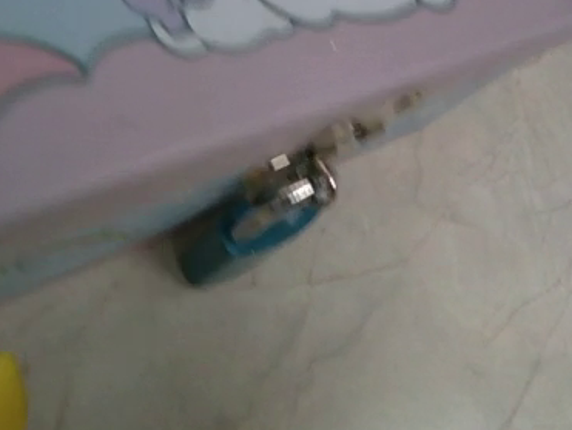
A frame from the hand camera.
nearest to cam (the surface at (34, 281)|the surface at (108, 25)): the surface at (108, 25)
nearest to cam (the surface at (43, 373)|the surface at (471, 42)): the surface at (471, 42)
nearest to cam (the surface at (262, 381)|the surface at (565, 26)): the surface at (565, 26)
